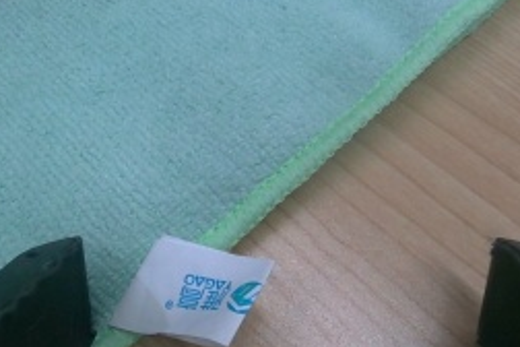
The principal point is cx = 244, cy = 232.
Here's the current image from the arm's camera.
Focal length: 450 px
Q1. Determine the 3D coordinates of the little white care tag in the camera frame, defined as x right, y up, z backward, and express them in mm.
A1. (-10, -11, -99)

